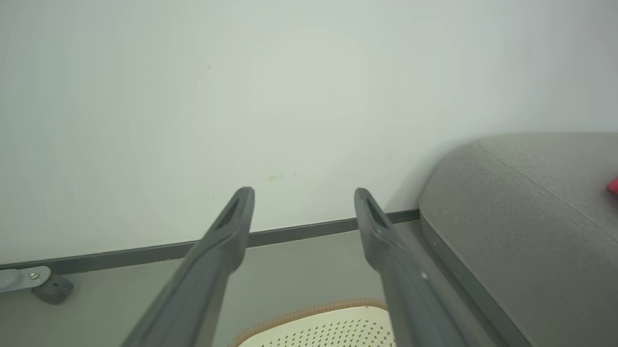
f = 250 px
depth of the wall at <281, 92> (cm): 43.3
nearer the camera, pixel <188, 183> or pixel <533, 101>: pixel <188, 183>
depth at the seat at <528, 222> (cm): 42.1
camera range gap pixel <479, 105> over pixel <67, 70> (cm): 26.0
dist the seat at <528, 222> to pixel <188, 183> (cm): 61.1
